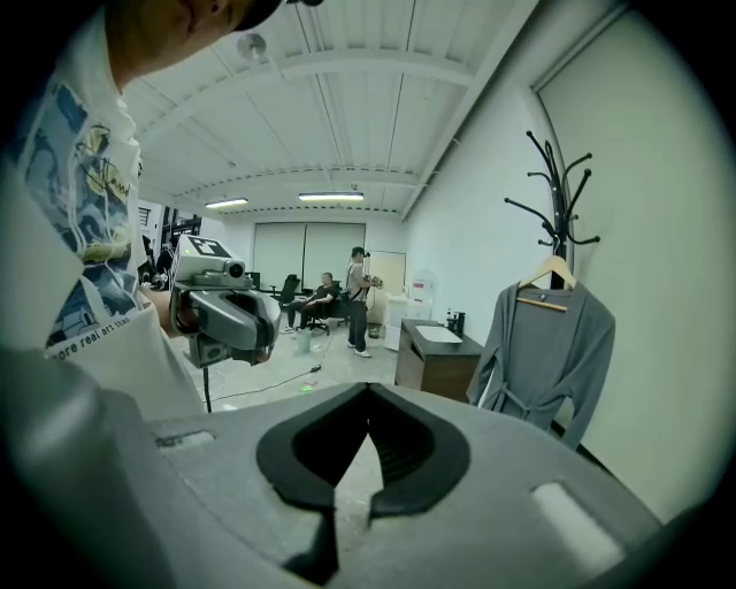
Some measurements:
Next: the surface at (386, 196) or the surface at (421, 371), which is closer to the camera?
The surface at (421, 371) is closest.

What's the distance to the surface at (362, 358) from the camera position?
2.37 metres or so.

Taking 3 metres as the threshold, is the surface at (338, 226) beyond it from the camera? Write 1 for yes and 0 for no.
1

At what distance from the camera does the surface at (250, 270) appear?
I'd say 4.46 metres.

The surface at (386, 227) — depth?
That's 4.37 metres.

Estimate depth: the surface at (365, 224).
The depth is 4.39 metres.

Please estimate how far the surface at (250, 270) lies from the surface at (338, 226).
Roughly 2.89 metres in a straight line.

